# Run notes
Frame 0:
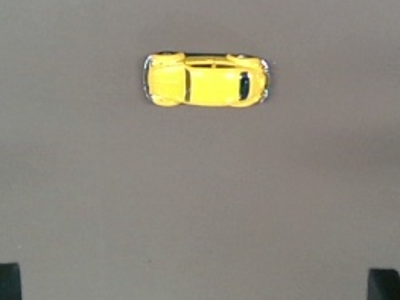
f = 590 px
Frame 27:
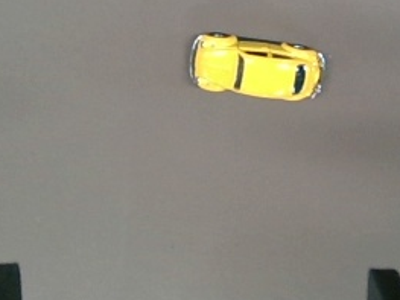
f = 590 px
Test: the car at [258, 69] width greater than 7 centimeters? No
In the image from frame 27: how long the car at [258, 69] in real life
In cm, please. ~11.1 centimeters
